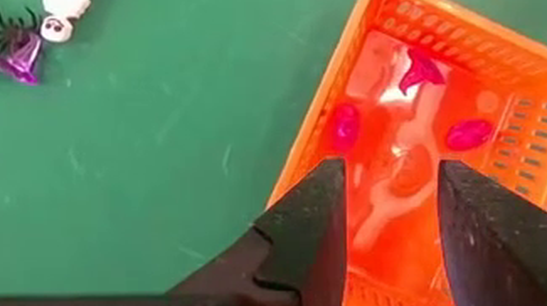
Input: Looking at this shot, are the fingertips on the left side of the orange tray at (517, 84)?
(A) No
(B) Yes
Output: (B) Yes
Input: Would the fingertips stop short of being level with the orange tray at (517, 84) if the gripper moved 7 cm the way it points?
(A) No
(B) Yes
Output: (B) Yes
